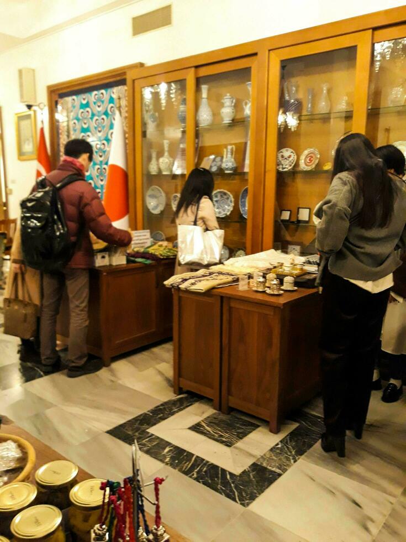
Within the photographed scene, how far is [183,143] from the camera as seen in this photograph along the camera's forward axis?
13.1 ft

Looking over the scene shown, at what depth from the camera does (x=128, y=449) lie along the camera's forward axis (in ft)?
7.13

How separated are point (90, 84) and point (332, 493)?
173 inches

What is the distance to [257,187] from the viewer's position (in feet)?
10.9

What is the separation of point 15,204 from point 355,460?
559 centimetres

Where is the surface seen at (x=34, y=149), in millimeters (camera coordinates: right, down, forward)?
(-2178, -1567, 5789)

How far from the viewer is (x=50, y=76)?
5242 millimetres

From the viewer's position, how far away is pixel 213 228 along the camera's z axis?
10.2ft

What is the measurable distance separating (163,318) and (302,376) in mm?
1456

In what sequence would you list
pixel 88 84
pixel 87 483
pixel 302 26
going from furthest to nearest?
pixel 88 84, pixel 302 26, pixel 87 483

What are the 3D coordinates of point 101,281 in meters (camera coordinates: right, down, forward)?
(-0.70, 0.08, 3.12)

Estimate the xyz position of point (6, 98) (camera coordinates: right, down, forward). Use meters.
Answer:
(-2.68, -2.34, 6.10)

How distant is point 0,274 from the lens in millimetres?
5395

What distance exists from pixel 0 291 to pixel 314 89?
4.32 m

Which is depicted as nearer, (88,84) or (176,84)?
(176,84)

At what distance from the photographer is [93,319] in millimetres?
3285

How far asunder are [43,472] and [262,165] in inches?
104

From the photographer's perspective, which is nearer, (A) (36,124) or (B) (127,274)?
(B) (127,274)

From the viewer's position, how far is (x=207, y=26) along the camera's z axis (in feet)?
12.1

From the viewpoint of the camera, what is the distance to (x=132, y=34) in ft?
14.0

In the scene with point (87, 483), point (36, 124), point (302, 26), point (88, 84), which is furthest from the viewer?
point (36, 124)

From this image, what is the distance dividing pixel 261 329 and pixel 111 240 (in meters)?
1.30

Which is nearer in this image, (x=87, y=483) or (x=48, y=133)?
(x=87, y=483)
